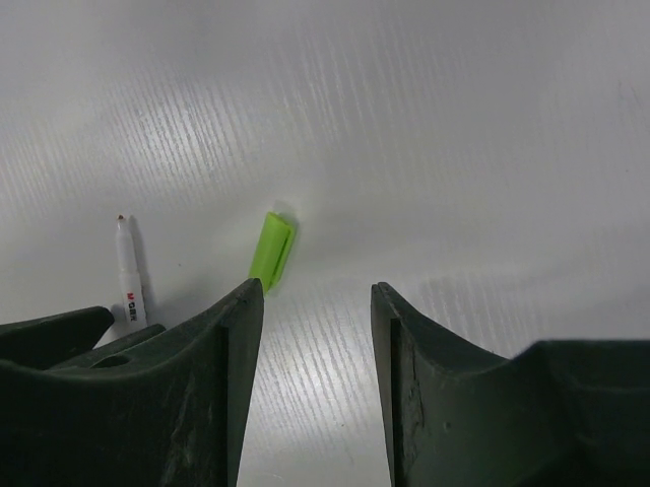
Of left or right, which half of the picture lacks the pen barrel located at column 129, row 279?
right

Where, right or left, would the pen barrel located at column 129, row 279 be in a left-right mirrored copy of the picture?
right

